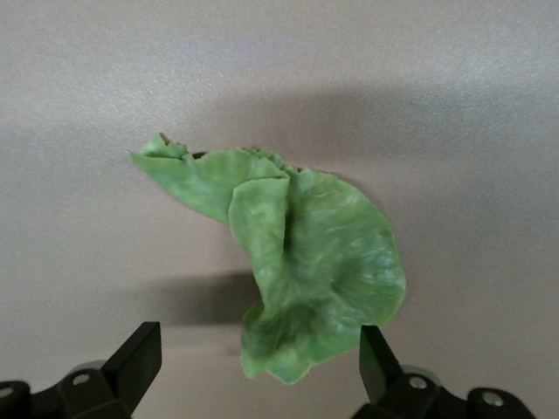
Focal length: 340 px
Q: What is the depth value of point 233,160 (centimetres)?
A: About 14.9cm.
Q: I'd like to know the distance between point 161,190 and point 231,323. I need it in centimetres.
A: About 7.9cm apart.
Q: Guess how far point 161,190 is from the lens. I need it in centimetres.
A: Estimated at 16.0cm.
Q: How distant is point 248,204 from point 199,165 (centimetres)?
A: Looks like 2.7cm.
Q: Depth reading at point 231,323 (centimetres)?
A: About 18.2cm.
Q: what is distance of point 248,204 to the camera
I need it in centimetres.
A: Roughly 14.8cm.
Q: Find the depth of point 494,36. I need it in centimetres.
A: About 14.5cm from the camera.
